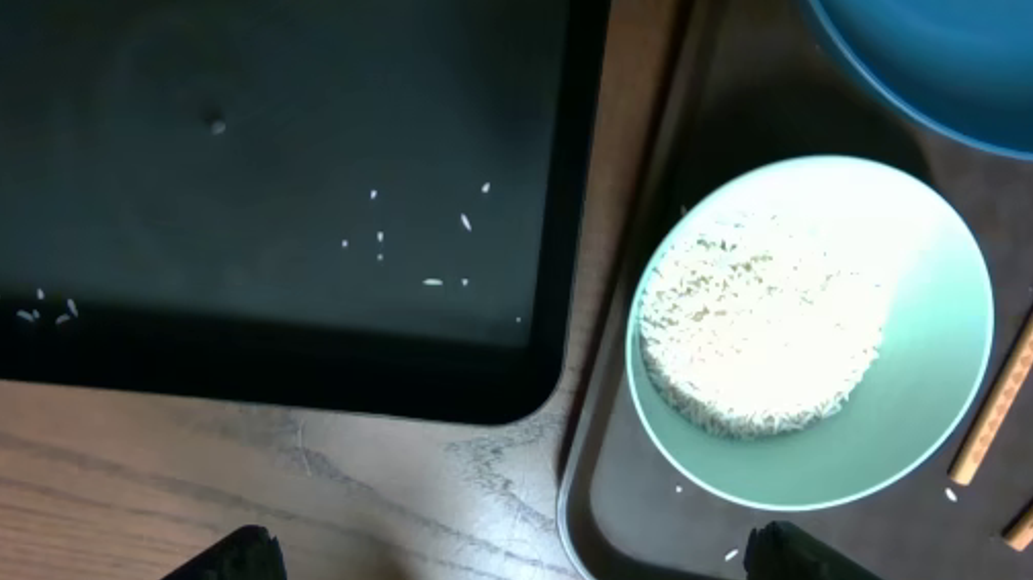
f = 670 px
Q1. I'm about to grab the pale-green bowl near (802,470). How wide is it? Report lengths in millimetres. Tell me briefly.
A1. The physical width of the pale-green bowl near (802,470) comes out to 120 millimetres.

